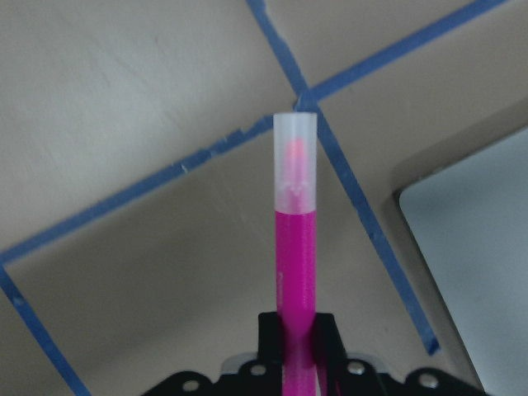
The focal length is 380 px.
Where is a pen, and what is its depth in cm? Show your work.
Location: (294, 128)
Edges: (275, 254), (314, 254)
Size in the image = 314 - 275 = 39 px
Physical size ~ 1.5 cm
Distance = focal length * physical size / size in the image = 380 * 1.5 / 39 = 14.6 cm
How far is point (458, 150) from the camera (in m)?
0.25
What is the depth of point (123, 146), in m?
0.25
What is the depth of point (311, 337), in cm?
14.2
